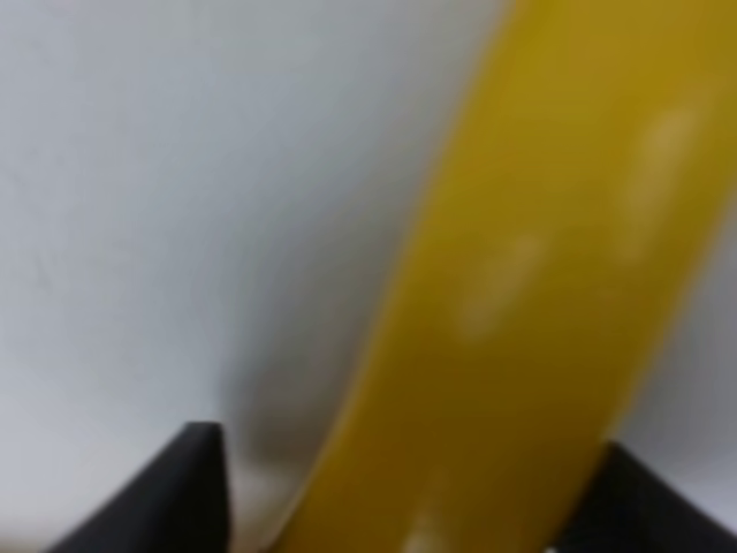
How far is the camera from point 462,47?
105 mm

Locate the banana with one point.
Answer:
[517,289]

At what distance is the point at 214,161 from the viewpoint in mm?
116

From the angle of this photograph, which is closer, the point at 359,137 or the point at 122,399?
the point at 359,137

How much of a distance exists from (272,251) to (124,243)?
0.03 meters

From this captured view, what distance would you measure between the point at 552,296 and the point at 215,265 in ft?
0.19

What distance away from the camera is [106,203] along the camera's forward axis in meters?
0.12

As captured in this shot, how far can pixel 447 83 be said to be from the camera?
107 millimetres

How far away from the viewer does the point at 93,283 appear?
127 millimetres

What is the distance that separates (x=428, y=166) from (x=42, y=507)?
109 millimetres

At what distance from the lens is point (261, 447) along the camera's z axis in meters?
0.14

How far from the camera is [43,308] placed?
13.0cm

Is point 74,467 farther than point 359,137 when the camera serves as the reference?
Yes

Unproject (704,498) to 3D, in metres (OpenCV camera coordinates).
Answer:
(0.065, 0.042, 0.135)

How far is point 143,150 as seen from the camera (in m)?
0.12

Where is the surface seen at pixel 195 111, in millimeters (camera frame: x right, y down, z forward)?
(-28, -28, 113)

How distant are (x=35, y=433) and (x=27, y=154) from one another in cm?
5.7
